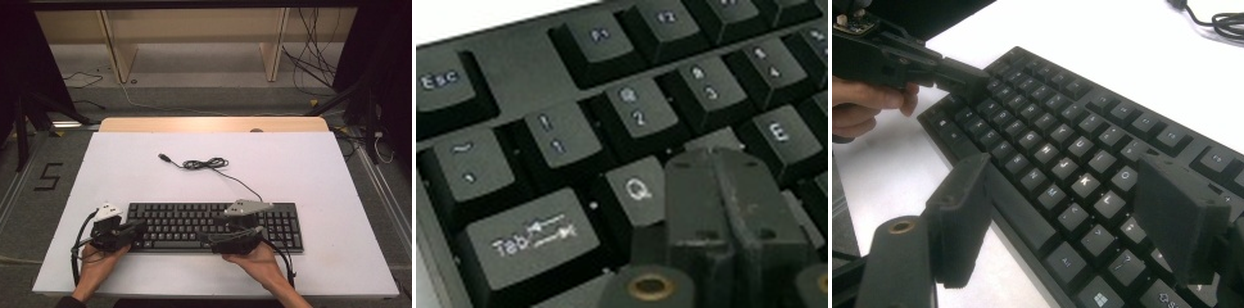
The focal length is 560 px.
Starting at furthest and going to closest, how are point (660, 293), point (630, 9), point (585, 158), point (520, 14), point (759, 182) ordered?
point (520, 14) → point (630, 9) → point (585, 158) → point (759, 182) → point (660, 293)

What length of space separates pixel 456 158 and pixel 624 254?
1.51 inches

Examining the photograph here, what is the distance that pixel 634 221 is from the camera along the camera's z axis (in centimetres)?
10.8

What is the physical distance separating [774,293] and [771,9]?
0.098 meters

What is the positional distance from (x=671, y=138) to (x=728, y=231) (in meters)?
0.049

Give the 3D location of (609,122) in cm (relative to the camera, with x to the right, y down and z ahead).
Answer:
(-0.3, -0.7, 12.6)

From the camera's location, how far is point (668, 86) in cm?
13.5

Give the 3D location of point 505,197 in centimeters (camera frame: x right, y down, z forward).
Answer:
(-2.3, 0.9, 11.4)

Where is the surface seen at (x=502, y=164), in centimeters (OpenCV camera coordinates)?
(-2.4, 0.2, 11.5)

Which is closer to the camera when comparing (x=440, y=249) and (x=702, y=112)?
(x=440, y=249)

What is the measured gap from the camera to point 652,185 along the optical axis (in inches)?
4.60

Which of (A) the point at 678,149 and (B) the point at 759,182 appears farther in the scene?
(A) the point at 678,149

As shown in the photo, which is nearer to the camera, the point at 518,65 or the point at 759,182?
the point at 759,182

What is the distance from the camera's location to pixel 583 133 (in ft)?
0.396

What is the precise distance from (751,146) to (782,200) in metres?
0.047

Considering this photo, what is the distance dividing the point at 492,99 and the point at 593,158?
0.091ft

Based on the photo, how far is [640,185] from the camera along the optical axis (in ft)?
0.382

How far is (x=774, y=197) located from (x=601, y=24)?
0.071 m

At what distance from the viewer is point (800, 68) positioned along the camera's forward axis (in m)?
0.139

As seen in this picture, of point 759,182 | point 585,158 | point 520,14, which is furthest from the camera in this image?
point 520,14

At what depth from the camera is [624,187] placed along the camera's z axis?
0.115 metres

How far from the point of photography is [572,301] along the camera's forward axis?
10.3 centimetres

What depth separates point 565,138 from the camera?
119 millimetres
